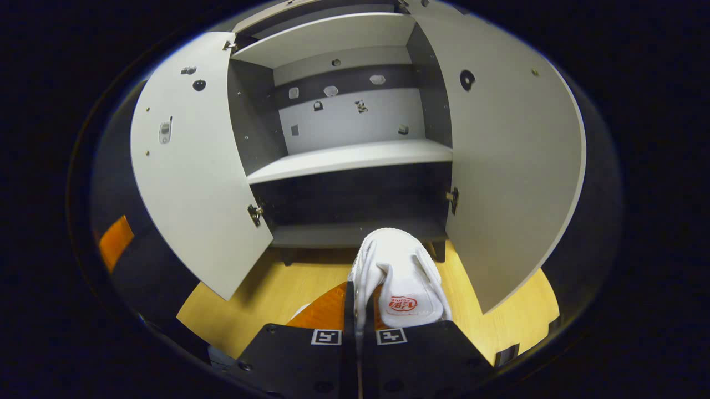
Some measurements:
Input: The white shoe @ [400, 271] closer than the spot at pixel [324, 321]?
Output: No.
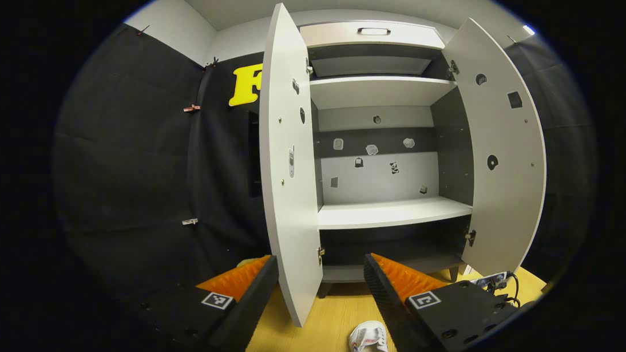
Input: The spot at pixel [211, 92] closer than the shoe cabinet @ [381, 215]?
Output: No.
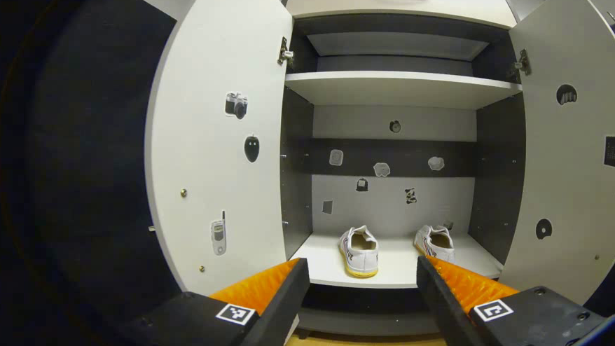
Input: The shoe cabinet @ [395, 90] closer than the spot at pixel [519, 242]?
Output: No.
